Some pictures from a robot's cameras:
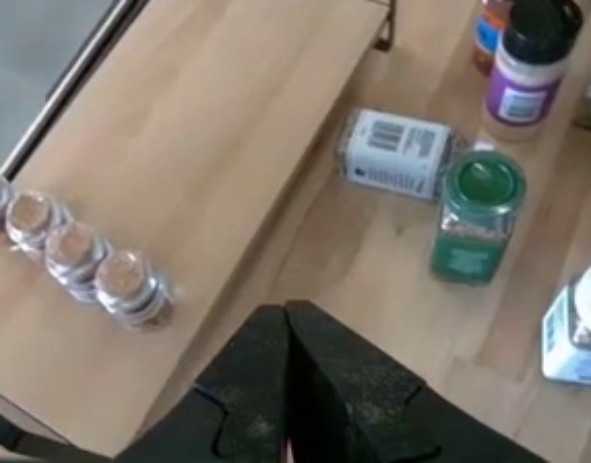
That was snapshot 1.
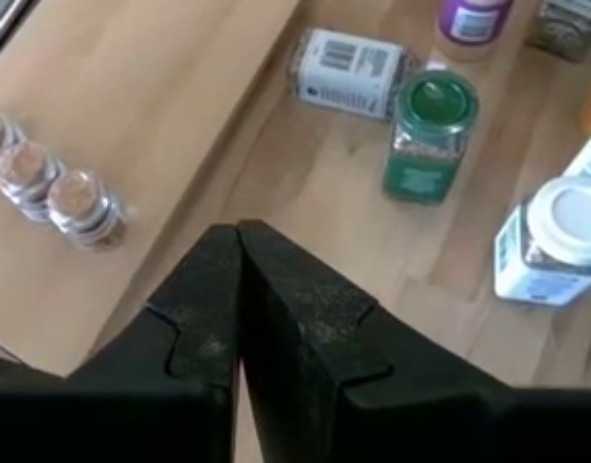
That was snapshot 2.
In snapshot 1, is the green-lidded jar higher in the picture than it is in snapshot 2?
no

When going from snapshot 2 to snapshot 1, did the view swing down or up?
up

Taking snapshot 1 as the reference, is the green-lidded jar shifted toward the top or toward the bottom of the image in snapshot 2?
toward the top

